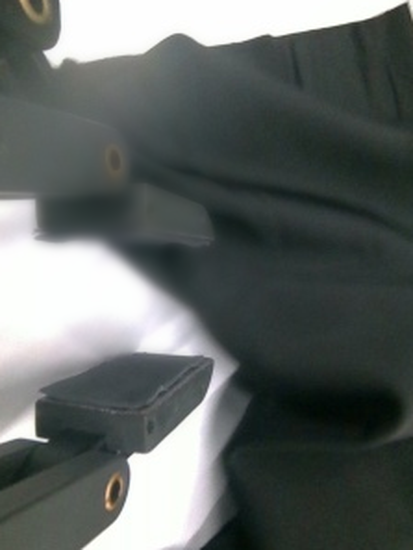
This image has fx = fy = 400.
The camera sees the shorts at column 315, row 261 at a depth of 6.4 inches.
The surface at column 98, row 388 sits 3.2 inches from the camera.
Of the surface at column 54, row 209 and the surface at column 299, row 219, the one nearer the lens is the surface at column 54, row 209.
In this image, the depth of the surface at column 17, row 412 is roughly 4.3 inches.
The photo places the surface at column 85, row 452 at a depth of 2.6 inches.
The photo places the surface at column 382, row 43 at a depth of 7.5 inches.
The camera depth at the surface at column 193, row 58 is 5.5 inches.
